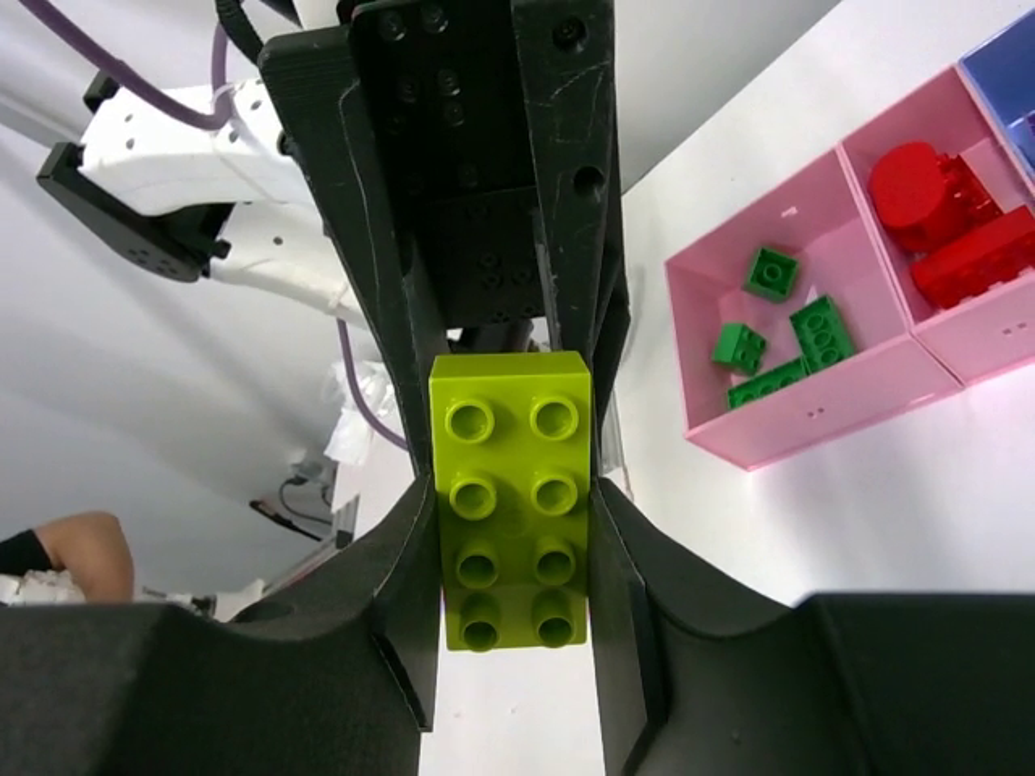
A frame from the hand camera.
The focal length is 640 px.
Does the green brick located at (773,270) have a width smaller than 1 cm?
no
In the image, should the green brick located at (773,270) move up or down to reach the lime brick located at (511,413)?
down
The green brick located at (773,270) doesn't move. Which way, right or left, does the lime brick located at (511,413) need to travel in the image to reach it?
right
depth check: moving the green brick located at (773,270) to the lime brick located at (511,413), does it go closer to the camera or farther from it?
closer
